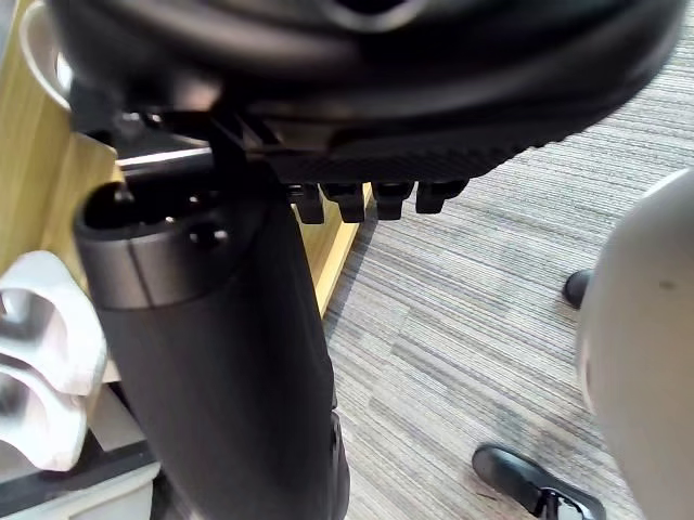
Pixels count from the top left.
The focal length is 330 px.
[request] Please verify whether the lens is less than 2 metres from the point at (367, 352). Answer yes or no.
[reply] yes
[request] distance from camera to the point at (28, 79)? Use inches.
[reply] 14.1 inches or so.
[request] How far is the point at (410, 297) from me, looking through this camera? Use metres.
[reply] It's 0.638 metres away.
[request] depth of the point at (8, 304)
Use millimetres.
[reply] About 328 millimetres from the camera.
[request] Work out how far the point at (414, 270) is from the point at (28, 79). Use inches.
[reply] Just about 23.8 inches.
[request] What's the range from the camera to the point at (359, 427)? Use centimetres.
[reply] The camera is 66.2 centimetres from the point at (359, 427).
